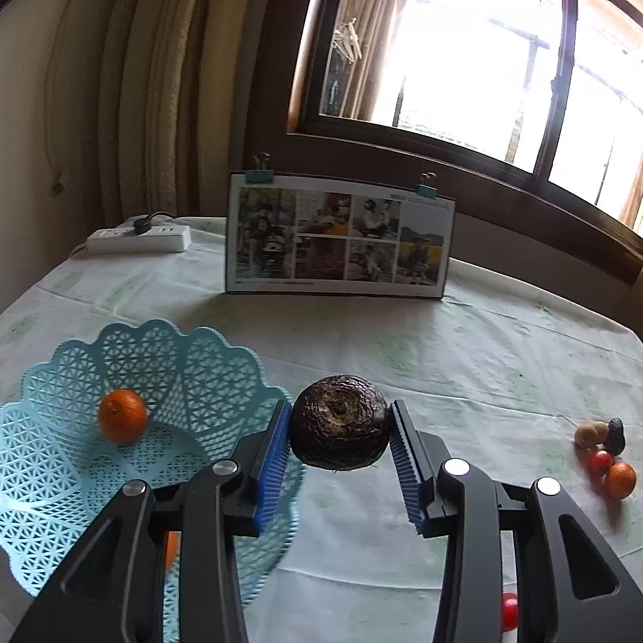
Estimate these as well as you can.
The photo board width?
5.6 inches
ok so the white power strip and the small orange, which one is further away from the camera in this shot
The white power strip
Which of the tablecloth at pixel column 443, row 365 and the photo board is at the front, depth-wise?
The tablecloth
Tell me how far it is between the photo board at pixel column 339, row 236 and the white power strip at pixel column 139, row 239.
12.4 inches
